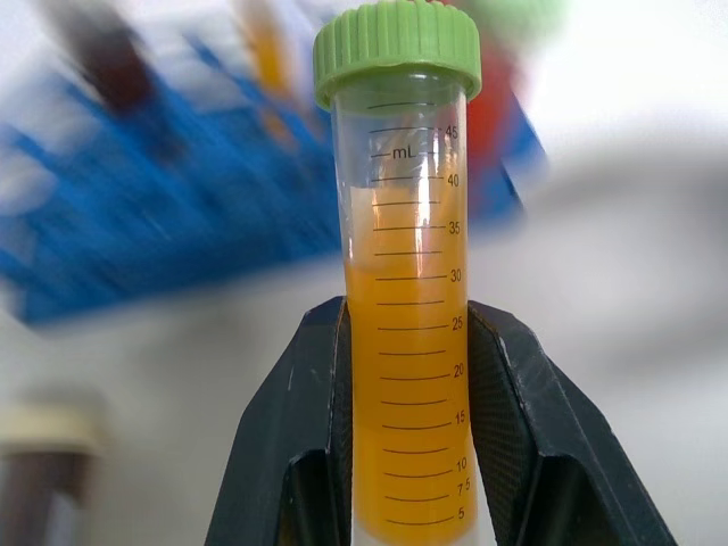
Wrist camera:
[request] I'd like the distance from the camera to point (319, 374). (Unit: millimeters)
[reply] approx. 69 millimetres
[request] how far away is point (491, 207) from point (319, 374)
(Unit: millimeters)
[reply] approx. 175 millimetres
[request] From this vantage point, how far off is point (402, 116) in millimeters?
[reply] approx. 84 millimetres
